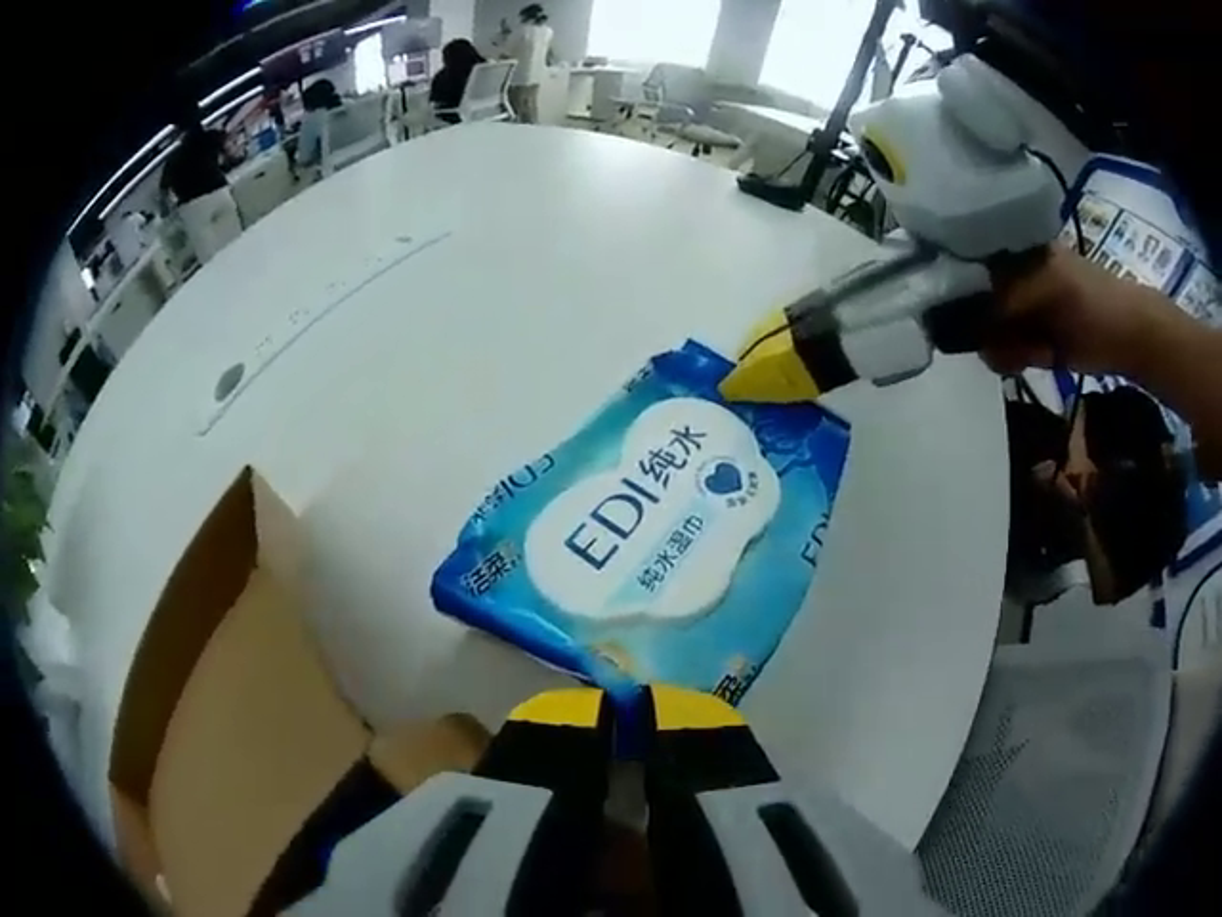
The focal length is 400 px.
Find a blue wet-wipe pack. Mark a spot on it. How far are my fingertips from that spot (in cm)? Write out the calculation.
Where the fingertips would meet: pixel (622, 653), depth ≈ 12.4 cm
Blue wet-wipe pack: pixel (646, 553), depth ≈ 14.1 cm
Ahead = object depth − fingertip depth = 14.1 − 12.4 = 1.7 cm
Right of the fingertips ≈ 0.8 cm
Down from the fingertips ≈ -3.1 cm
Total distance = √(ahead² + right² + down²) = √(1.7² + 0.8² + (-3.1)²) = 3.6 cm
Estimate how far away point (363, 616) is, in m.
0.154
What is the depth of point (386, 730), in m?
0.134
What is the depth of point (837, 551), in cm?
19.7
